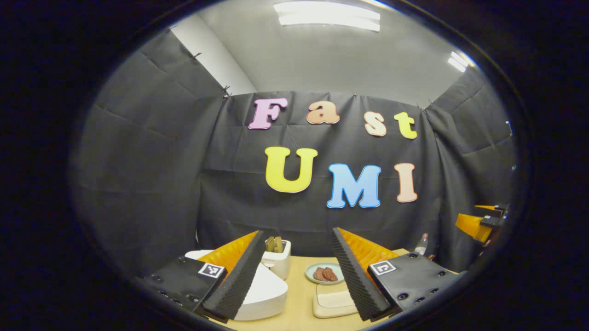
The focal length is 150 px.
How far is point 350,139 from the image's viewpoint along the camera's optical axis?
0.905 m

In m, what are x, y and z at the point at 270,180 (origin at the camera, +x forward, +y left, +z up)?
(0.914, 0.162, -0.094)

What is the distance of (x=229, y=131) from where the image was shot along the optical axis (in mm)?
1080

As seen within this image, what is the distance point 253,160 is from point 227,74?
7.216 feet

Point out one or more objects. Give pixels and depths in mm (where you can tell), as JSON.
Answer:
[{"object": "bottle", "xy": [421, 243]}, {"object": "white rice cooker", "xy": [262, 294]}, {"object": "white toaster", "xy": [277, 260], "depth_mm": 463}]

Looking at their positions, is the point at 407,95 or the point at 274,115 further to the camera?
the point at 407,95

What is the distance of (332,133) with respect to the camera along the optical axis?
94.2cm

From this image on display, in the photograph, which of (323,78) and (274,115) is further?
(323,78)

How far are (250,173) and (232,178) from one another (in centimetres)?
14.7

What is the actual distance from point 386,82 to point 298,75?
5.498ft

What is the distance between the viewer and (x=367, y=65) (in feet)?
5.387

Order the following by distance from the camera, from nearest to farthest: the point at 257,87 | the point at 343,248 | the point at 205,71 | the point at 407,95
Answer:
the point at 343,248 < the point at 205,71 < the point at 407,95 < the point at 257,87

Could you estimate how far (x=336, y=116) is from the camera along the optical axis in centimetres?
96.0

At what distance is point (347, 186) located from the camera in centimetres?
83.8

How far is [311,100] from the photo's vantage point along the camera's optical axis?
1.040 m

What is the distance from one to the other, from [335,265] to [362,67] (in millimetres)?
2890

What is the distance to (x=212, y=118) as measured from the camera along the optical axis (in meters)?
1.069

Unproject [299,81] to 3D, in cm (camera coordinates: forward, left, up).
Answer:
(248.4, -6.9, 196.2)
